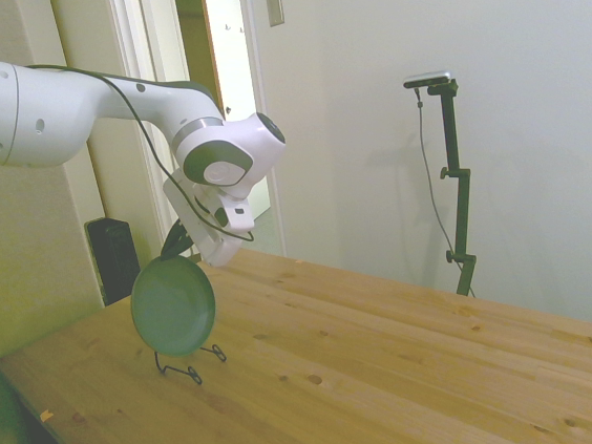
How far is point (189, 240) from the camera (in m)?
0.76
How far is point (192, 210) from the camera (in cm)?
74.6
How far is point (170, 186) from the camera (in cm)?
78.0
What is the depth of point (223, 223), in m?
0.69
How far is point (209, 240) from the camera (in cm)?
72.1
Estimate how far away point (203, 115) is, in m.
0.61
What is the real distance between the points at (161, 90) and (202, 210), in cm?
21.2
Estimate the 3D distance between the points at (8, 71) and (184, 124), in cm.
22.8
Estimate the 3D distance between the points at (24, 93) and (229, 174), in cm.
27.9
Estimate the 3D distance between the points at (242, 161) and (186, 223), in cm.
20.5
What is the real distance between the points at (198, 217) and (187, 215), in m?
0.03
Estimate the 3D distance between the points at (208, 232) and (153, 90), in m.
0.25
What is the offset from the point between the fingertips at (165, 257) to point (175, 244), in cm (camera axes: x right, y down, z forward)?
3.0, -3.0, -3.2
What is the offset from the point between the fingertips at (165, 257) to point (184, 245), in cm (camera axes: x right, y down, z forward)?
4.7, -2.9, -3.9
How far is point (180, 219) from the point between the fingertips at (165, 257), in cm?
9.3
